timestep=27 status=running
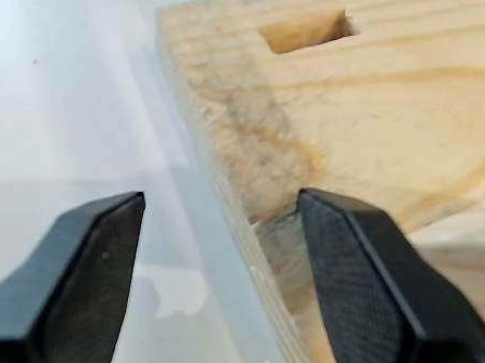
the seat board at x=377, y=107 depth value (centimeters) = 12.7
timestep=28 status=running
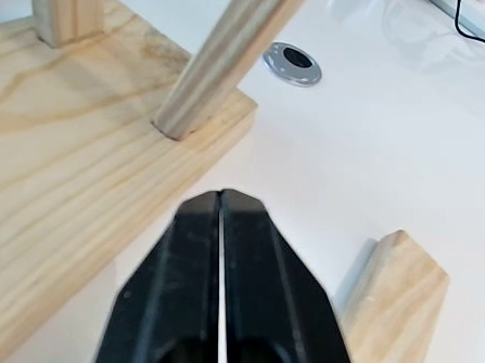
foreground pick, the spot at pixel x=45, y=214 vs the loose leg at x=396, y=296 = spot at pixel x=45, y=214
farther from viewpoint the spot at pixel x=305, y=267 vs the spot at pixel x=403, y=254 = spot at pixel x=403, y=254
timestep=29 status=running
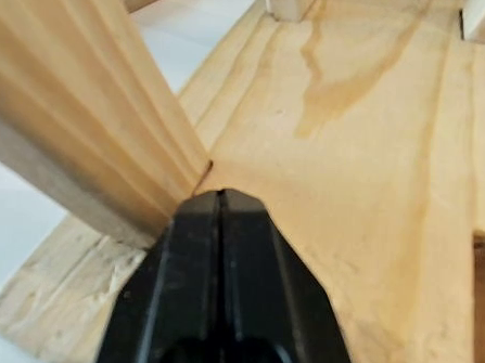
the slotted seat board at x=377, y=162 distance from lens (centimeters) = 11.0
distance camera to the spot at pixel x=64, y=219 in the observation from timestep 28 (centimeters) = 12.4
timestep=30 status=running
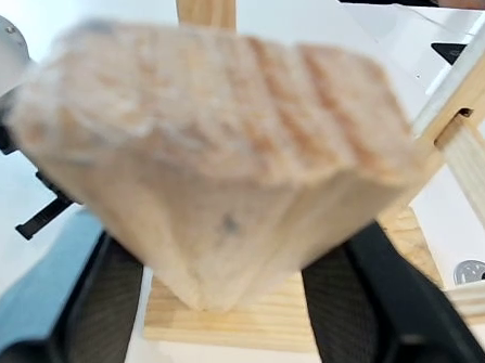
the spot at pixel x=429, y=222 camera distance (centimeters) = 31.1
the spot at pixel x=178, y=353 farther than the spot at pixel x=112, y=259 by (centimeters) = 15.0
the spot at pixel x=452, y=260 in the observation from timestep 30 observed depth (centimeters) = 28.8
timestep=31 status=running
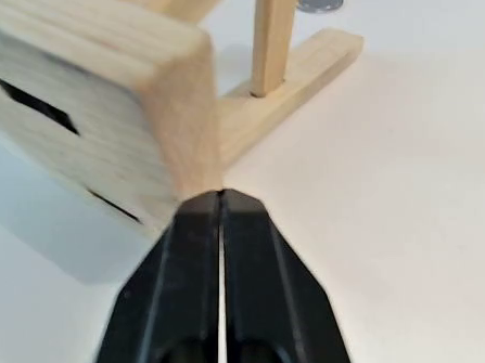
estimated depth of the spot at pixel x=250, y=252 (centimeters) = 6.8
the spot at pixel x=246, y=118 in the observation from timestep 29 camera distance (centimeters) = 12.6
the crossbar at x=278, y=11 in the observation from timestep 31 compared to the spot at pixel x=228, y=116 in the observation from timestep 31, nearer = crossbar at x=278, y=11 in the observation from timestep 31
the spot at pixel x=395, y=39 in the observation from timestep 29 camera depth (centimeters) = 15.7
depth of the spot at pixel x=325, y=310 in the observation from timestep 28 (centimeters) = 6.3
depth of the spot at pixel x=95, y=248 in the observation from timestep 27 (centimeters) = 6.4
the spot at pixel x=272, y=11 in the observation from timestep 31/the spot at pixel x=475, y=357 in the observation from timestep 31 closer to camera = spot at pixel x=475, y=357 in the observation from timestep 31
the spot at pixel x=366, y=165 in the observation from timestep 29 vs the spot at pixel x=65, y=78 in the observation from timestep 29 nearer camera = spot at pixel x=65, y=78 in the observation from timestep 29
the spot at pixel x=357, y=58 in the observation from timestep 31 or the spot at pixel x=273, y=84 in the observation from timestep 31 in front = spot at pixel x=273, y=84 in the observation from timestep 31
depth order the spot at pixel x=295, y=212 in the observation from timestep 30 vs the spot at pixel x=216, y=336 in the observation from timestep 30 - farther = spot at pixel x=216, y=336 in the observation from timestep 30
